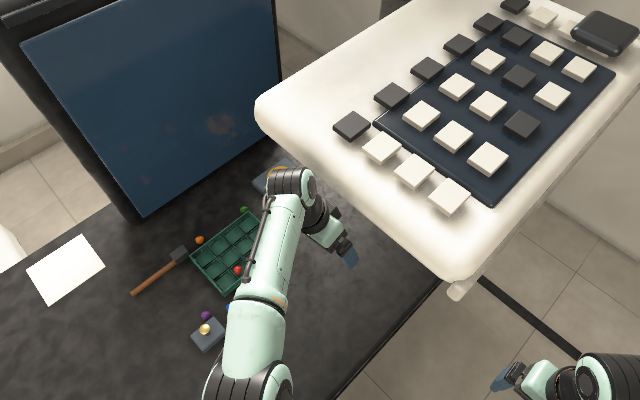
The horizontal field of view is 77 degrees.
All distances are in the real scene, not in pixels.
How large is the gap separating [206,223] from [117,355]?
42.4 centimetres

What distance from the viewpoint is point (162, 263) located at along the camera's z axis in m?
1.168

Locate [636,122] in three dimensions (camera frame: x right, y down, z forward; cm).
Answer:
(130.1, -31.9, 164.9)

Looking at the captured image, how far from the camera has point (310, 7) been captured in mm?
2702

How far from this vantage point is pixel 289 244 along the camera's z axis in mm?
551

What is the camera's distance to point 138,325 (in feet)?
3.510

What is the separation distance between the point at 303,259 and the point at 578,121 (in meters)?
0.754

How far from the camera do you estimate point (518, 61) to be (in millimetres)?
823

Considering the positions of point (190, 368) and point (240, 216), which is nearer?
point (190, 368)

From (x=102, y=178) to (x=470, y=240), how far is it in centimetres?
89.6

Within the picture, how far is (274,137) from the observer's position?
31.06 inches

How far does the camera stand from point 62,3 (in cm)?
70.6

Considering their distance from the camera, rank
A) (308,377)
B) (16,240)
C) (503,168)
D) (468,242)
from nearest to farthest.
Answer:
(468,242), (503,168), (308,377), (16,240)

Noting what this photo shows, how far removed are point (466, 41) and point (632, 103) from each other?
123.3 cm

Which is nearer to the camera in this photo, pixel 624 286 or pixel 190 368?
pixel 190 368

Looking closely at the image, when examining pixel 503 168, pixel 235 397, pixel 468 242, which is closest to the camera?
pixel 235 397

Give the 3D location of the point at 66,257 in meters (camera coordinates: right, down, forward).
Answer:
(-0.741, 0.168, 1.173)

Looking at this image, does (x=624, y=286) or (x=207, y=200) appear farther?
(x=624, y=286)

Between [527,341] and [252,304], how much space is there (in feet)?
5.770

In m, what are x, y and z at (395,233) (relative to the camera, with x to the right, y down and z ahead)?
(0.125, 0.055, 0.661)

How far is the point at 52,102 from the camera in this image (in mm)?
816

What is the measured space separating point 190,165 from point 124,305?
0.432 m

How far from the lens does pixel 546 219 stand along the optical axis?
216.2 centimetres
